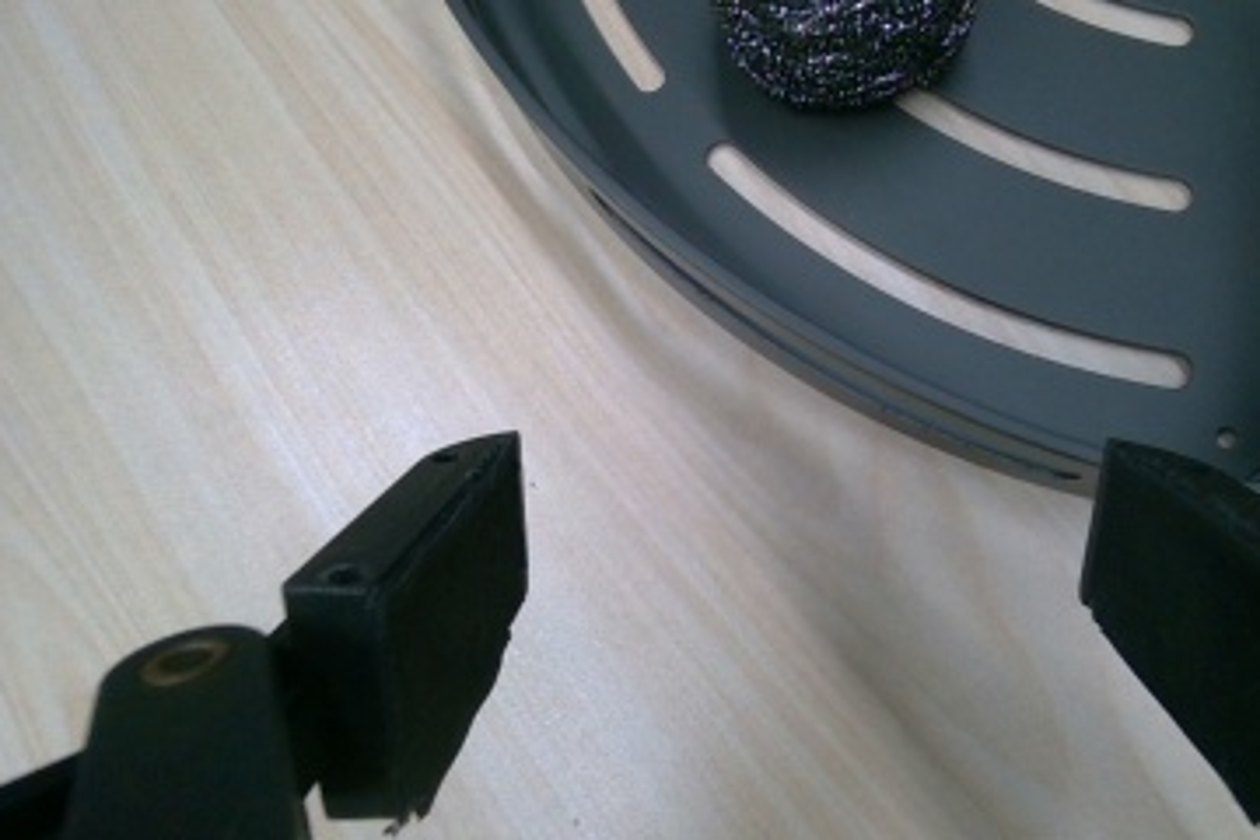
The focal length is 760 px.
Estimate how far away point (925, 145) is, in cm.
17.6
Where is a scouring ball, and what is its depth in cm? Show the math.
Pixel: (838, 54)
Opposite edges: (733, 54), (953, 54)
Size in pixels = 953 - 733 = 220 px
True size ≈ 4.8 cm
Distance from the camera = focal length * true size / size in pixels = 760 * 4.8 / 220 = 16.6 cm
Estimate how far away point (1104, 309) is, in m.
0.17
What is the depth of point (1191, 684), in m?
0.08
